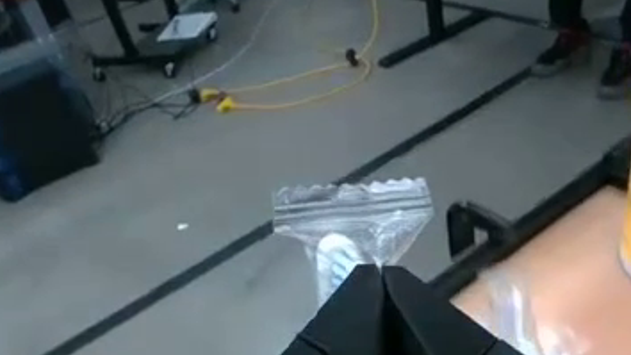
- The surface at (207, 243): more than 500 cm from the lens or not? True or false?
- false
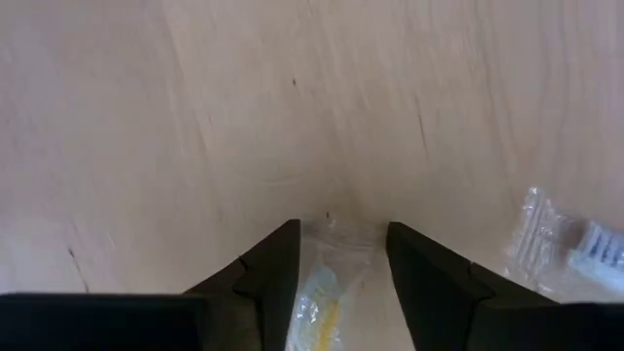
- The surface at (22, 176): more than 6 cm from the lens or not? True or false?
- true
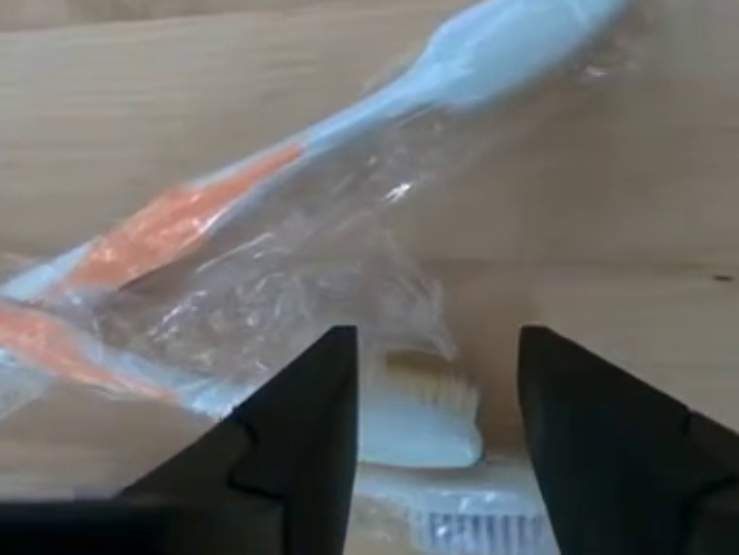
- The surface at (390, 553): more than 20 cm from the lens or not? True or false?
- false
